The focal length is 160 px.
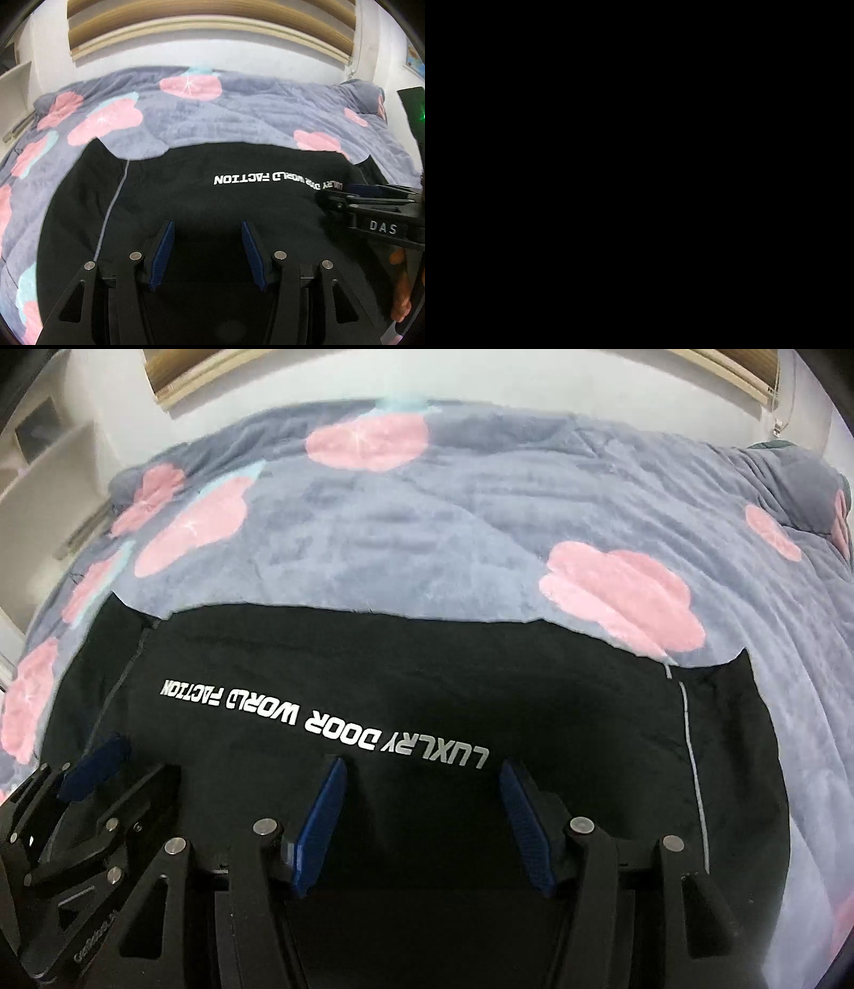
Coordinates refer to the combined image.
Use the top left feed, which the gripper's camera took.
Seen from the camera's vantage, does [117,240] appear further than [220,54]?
No

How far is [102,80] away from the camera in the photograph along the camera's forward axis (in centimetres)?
46.4

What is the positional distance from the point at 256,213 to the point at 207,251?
0.048m

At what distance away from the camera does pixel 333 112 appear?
43.5 cm

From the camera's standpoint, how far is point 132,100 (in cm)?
41.3

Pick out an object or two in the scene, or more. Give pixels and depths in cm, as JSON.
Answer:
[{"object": "black garment", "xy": [212, 207], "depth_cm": 12.8}, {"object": "bed", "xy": [186, 119], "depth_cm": 35.6}]

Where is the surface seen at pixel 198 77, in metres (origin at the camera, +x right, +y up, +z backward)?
(-0.036, 0.355, -0.483)

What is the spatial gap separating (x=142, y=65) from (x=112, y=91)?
0.161m

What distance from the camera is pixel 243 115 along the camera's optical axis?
14.90 inches

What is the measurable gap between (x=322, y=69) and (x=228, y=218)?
89.3 cm

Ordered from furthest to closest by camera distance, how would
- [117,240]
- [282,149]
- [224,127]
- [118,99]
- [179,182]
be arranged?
1. [118,99]
2. [224,127]
3. [282,149]
4. [179,182]
5. [117,240]

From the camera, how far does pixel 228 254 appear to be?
110 mm

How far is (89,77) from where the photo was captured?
1.547 feet

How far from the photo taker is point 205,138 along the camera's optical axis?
31.1 centimetres

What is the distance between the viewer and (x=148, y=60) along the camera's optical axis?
49.4cm

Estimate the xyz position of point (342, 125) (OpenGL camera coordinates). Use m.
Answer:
(0.434, 0.182, -0.382)

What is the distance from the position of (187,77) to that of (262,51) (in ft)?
1.145

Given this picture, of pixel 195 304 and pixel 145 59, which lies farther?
pixel 145 59
